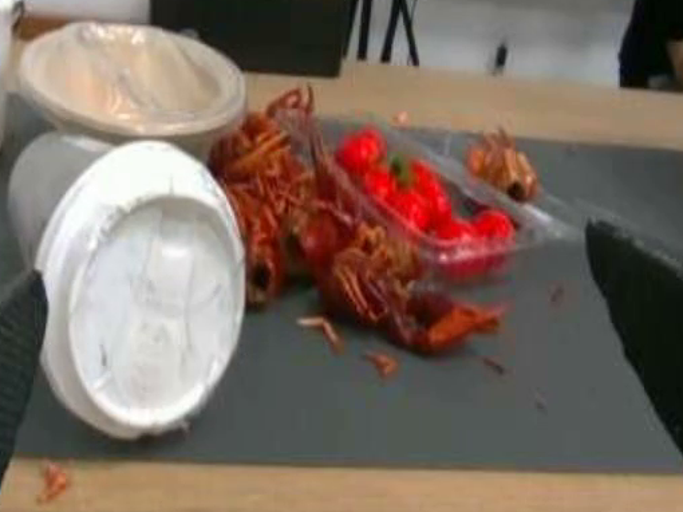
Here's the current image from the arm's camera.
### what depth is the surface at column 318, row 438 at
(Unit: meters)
0.278 m

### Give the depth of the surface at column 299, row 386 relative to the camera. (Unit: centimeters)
30.3 cm

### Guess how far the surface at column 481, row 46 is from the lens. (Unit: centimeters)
314.9 cm

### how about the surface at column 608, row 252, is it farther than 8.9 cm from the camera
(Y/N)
Y

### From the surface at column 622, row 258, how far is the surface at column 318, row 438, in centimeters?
18.3 cm

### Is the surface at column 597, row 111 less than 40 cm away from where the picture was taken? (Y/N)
N

